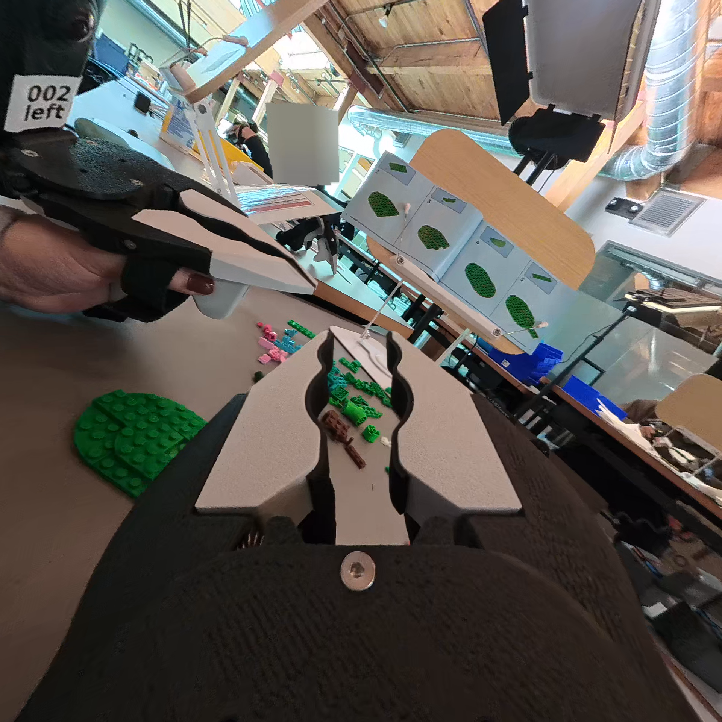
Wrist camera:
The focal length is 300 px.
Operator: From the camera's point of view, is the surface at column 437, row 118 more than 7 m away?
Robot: No
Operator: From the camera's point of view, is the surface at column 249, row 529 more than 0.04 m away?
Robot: Yes
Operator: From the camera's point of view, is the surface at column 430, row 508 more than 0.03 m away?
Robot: Yes
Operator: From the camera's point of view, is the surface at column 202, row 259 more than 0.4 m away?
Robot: No
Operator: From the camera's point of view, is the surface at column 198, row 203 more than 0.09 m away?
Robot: Yes
